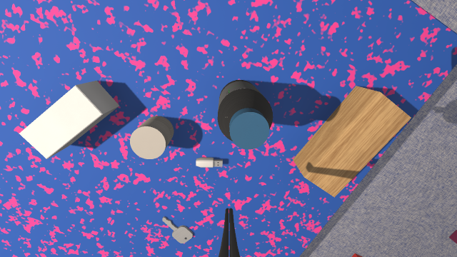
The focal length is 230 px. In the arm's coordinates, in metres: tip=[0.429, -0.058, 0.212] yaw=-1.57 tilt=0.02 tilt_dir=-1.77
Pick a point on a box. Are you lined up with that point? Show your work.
Box: pixel (69, 118)
Where the gripper would land: (226, 143)
Offset right in the image: about -0.168 m
Offset up in the image: about 0.047 m
Image right, in the arm's axes = (cos(yaw), sin(yaw)) = (cos(-1.57), sin(-1.57)) = (0.001, -1.000)
Image up, in the arm's axes = (-sin(yaw), cos(yaw)) = (1.000, 0.001)
Move = offset right * image right + offset up * image up = -0.168 * (0.001, -1.000) + 0.047 * (1.000, 0.001) = (0.047, 0.168) m
Target = tip + move = (0.429, -0.058) + (0.047, 0.168) = (0.476, 0.110) m
Distance to move = sqrt(0.047^2 + 0.168^2) = 0.174 m
Lined up (within 0.02 m)? 0.174 >= 0.02, so no
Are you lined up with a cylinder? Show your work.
Cylinder: pixel (151, 137)
Where the gripper would land: (226, 143)
Offset right in the image: about -0.083 m
Offset up in the image: about 0.026 m
Image right, in the arm's axes = (cos(yaw), sin(yaw)) = (cos(-1.57), sin(-1.57)) = (0.001, -1.000)
Image up, in the arm's axes = (-sin(yaw), cos(yaw)) = (1.000, 0.001)
Move = offset right * image right + offset up * image up = -0.083 * (0.001, -1.000) + 0.026 * (1.000, 0.001) = (0.026, 0.083) m
Target = tip + move = (0.429, -0.058) + (0.026, 0.083) = (0.455, 0.025) m
Distance to move = sqrt(0.026^2 + 0.083^2) = 0.087 m
Lined up (within 0.02 m)? 0.087 >= 0.02, so no
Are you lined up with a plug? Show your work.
Plug: pixel (208, 162)
Where the gripper would land: (226, 143)
Offset right in the image: about -0.023 m
Offset up in the image: about -0.022 m
Image right, in the arm's axes = (cos(yaw), sin(yaw)) = (cos(-1.57), sin(-1.57)) = (0.001, -1.000)
Image up, in the arm's axes = (-sin(yaw), cos(yaw)) = (1.000, 0.001)
Move = offset right * image right + offset up * image up = -0.023 * (0.001, -1.000) + (-0.022) * (1.000, 0.001) = (-0.022, 0.023) m
Target = tip + move = (0.429, -0.058) + (-0.022, 0.023) = (0.407, -0.035) m
Distance to move = sqrt((-0.022)^2 + 0.023^2) = 0.032 m
Lined up (within 0.02 m)? 0.032 >= 0.02, so no
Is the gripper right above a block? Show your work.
Block: pixel (350, 139)
Where the gripper would land: (226, 143)
Offset right in the image: about 0.137 m
Offset up in the image: about 0.022 m
Image right, in the arm's axes = (cos(yaw), sin(yaw)) = (cos(-1.57), sin(-1.57)) = (0.001, -1.000)
Image up, in the arm's axes = (-sin(yaw), cos(yaw)) = (1.000, 0.001)
Move = offset right * image right + offset up * image up = 0.137 * (0.001, -1.000) + 0.022 * (1.000, 0.001) = (0.022, -0.137) m
Target = tip + move = (0.429, -0.058) + (0.022, -0.137) = (0.451, -0.195) m
Distance to move = sqrt(0.022^2 + (-0.137)^2) = 0.139 m
Lined up (within 0.02 m)? 0.139 >= 0.02, so no
